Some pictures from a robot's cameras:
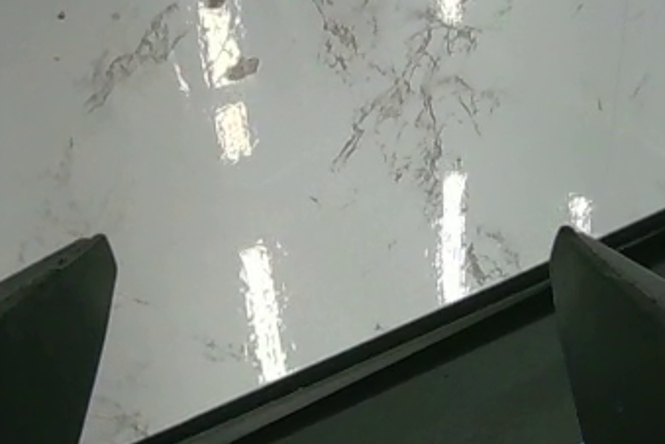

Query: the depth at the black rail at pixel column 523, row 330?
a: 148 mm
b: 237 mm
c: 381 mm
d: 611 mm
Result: c
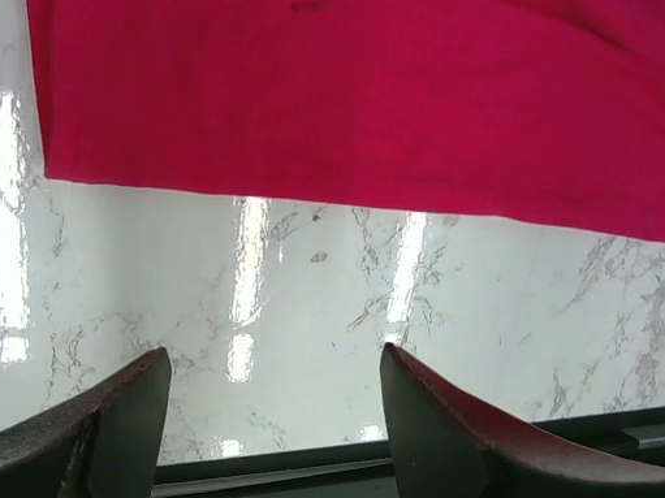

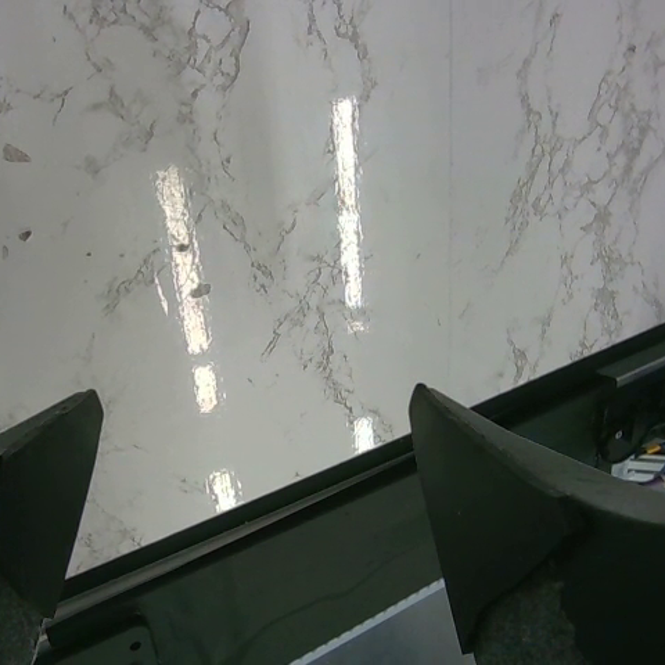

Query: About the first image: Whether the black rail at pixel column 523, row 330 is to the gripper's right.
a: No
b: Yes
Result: b
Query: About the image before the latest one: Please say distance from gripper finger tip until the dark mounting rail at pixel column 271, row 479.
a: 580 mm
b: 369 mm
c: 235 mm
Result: c
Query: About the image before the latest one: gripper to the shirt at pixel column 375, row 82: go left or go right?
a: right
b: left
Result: a
